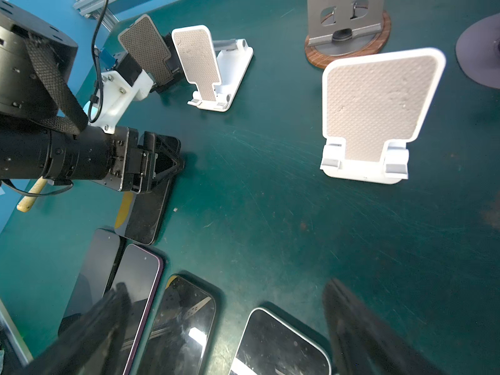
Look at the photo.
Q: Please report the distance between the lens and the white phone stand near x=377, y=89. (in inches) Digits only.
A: 5.7
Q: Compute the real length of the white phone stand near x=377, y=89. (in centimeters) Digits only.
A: 10.5
